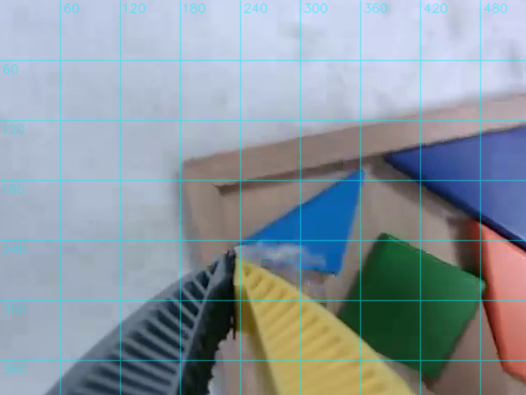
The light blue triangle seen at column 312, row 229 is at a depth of 14.7 cm.
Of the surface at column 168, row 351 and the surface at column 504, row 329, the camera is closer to the surface at column 168, row 351.
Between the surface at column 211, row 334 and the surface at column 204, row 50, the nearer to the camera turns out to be the surface at column 211, row 334.
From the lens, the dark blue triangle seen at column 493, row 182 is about 14.7 cm away.
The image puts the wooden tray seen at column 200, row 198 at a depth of 14.4 cm.
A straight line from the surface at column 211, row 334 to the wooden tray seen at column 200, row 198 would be 5.3 cm long.
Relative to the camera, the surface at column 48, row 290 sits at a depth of 15.1 cm.
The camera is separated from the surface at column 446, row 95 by 14.8 cm.
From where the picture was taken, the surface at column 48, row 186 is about 14.9 cm away.
